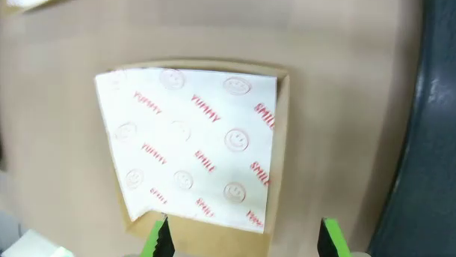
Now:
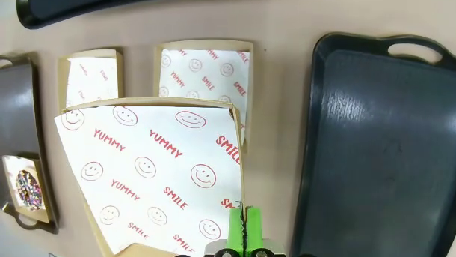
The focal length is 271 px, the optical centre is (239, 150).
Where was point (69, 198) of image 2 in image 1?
[7, 121]
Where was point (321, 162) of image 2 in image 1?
[445, 19]
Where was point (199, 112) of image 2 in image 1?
moved
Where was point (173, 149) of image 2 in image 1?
moved
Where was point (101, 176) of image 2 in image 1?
moved
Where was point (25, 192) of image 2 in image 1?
out of view
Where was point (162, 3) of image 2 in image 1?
out of view
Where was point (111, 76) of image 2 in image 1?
out of view
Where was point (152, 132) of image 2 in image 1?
moved
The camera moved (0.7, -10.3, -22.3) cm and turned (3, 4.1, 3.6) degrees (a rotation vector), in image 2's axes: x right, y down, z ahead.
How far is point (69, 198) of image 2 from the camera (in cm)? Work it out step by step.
In image 1: (7, 121)
Lens distortion: too large to triangulate
Depth by eye ≈ 47.6 cm
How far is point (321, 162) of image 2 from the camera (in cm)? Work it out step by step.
In image 1: (445, 19)
Lens distortion: too large to triangulate
Depth by eye ≈ 36.3 cm
